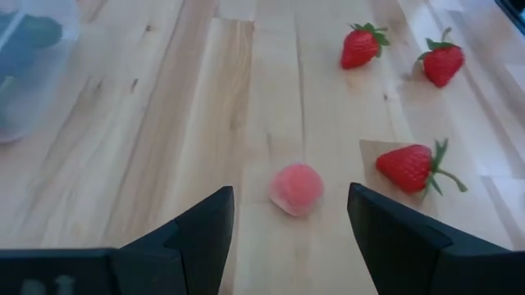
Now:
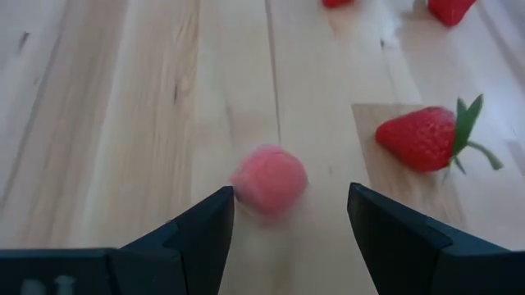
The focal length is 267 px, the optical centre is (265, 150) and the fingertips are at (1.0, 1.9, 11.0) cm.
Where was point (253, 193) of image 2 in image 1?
[284, 194]
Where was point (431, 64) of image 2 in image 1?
[424, 114]
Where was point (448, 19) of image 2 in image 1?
[438, 82]
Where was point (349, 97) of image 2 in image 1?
[356, 133]
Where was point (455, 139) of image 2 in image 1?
[430, 168]
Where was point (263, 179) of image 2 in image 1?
[292, 184]
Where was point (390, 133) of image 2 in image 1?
[385, 161]
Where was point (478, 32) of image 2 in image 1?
[464, 91]
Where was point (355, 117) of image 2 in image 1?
[361, 149]
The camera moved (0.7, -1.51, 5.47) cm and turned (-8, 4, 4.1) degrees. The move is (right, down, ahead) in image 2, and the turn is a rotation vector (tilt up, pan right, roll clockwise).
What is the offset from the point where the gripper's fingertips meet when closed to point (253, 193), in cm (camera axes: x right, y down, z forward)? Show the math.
Match in image 1: (284, 194)
Lens distortion: small
Corrected for the turn = (284, 194) rotated by (8, -4, -4.1) degrees = (267, 155)
Shift in y = 155 - 193 = -38 px
Pixels from centre = 155 - 150 = 5 px
Depth = (focal length * move down - pixels from centre * move ahead) / shift = (267 * (-1.51) - 5 * 5.47) / (-38) = (-403.17 - 27.35) / (-38) = -430.52 / (-38) = 11.3 cm
Right of the camera = (x - centre x) * depth / focal length = (253 - 265) * 11.3 / 267 = -0.5 cm
Down from the camera = (y - centre y) * depth / focal length = (193 - 150) * 11.3 / 267 = 1.8 cm
Offset = (right, down, depth) - fingertips = (-0.5, 1.8, 11.3) - (1.0, 1.9, 11.0) = (-1.5, -0.1, 0.3) cm
Between the fingers? yes
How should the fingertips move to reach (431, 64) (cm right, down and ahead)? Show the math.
Match in image 1: (424, 114)
Lens distortion: small
Corrected for the turn = (424, 114) rotated by (8, -4, -4.1) degrees = (400, 67)
Shift in x = 400 - 431 = -31 px
Pixels from centre = 400 - 265 = 135 px
Depth = (focal length * move right - pixels from centre * move ahead) / shift = (267 * 0.7 - 135 * 5.47) / (-31) = (186.9 - 738.45) / (-31) = -551.55 / (-31) = 17.8 cm
Right of the camera: about 11.3 cm
Down from the camera: about -5.8 cm
Offset = (right, down, depth) - fingertips = (11.3, -5.8, 17.8) - (1.0, 1.9, 11.0) = (10.3, -7.7, 6.8) cm
Between the fingers? no
